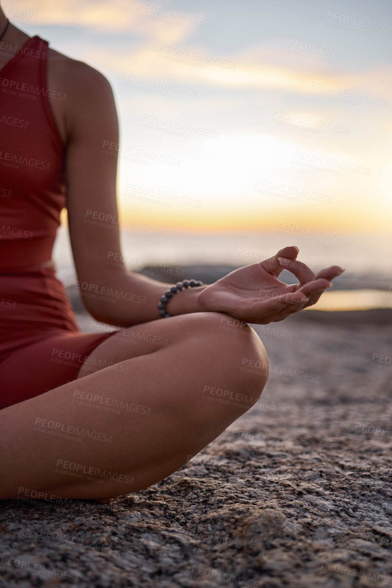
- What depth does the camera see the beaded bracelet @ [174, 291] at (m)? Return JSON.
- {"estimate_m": 0.795}
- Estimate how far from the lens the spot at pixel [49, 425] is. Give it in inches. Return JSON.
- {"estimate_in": 25.6}
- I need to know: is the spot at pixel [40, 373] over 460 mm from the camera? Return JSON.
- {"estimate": true}
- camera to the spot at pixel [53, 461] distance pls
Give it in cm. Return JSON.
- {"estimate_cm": 65.4}
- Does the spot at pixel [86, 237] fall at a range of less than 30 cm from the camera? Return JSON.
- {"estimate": false}
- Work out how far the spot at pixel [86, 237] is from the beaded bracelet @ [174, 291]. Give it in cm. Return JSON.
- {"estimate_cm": 15.2}
